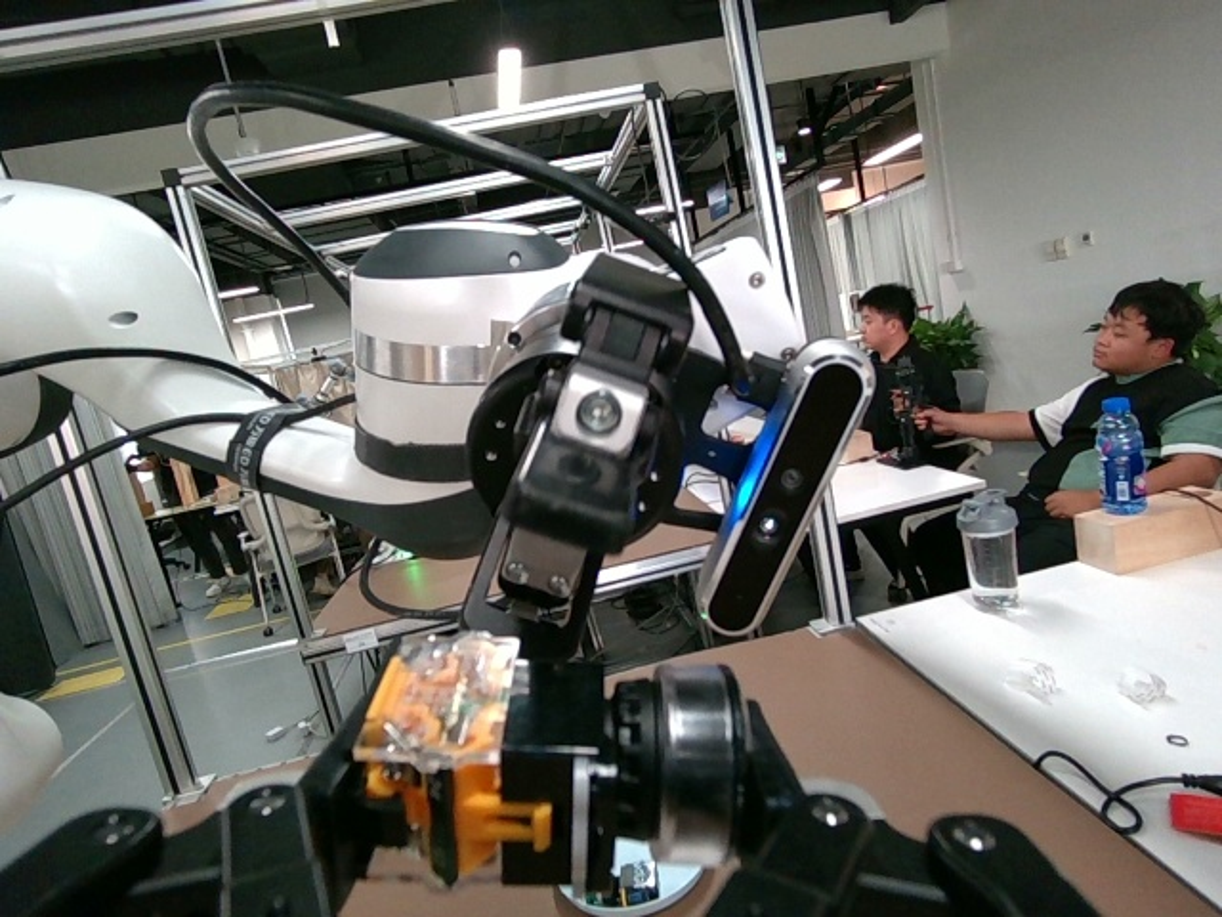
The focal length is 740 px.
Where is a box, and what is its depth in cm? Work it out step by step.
Location: (1177, 526)
Endpoints: (1146, 511), (1159, 562)
Span in pixels = sqrt((1159 - 1146)^2 + (562 - 511)^2) = 53 px
Physical span: about 9.9 cm
Distance from the camera = focal length * physical span / span in pixels = 740 * 9.9 / 53 = 138.2 cm
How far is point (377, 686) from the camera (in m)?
0.135
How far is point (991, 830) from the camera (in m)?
0.104
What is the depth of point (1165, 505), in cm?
133.3
